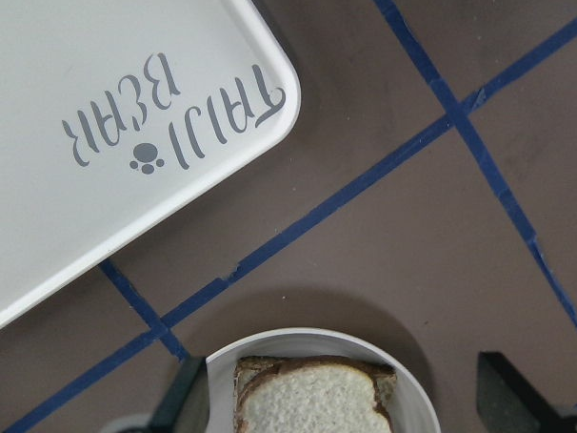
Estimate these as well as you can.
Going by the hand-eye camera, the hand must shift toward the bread down.
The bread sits 0.290 meters from the camera.
